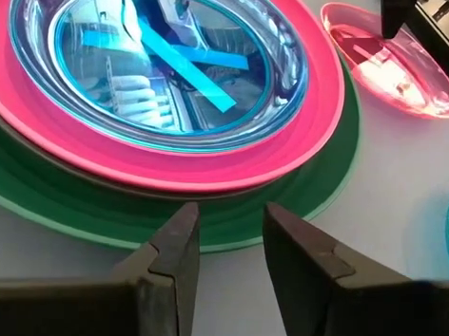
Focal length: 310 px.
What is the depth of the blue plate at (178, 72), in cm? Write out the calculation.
Physical size: about 13.2 cm
Opposite edges: (30, 76), (307, 76)
Apparent size = 307 - 30 = 277 px
Distance from the camera = focal length * physical size / apparent size = 310 * 13.2 / 277 = 14.8 cm
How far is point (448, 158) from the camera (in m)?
0.267
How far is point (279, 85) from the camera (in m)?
0.161
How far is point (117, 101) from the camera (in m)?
0.136
